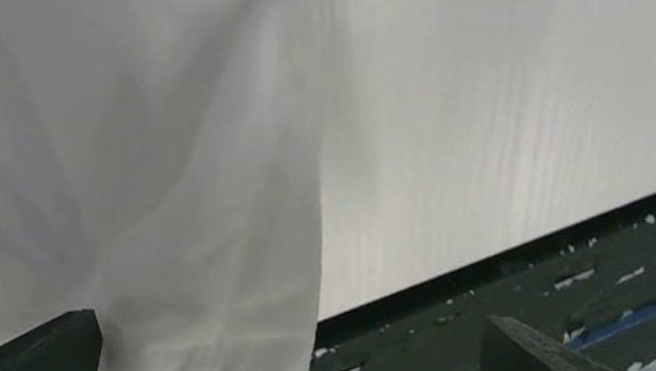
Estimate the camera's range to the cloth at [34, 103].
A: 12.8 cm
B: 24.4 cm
A
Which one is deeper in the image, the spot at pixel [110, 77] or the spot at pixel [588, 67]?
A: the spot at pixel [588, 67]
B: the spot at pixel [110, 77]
A
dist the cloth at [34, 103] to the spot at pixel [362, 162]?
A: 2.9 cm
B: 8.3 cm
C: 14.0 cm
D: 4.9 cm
B
